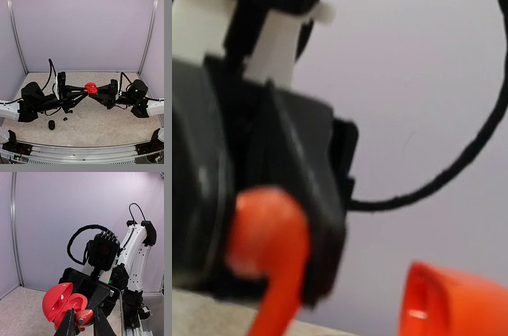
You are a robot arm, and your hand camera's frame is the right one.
Query: Which is nearer to the camera, would you say: the earbud @ 268,269 or the spot at 268,14?
Result: the earbud @ 268,269
Query: Am I right that the spot at 464,299 is closer to the camera than the spot at 374,199, or not? Yes or no?
Result: yes
Query: How far away from the viewer does the spot at 365,15 sit?
Result: 70.0 centimeters
Query: How far from the camera would you say the spot at 385,280 is?
Result: 81.1 centimeters
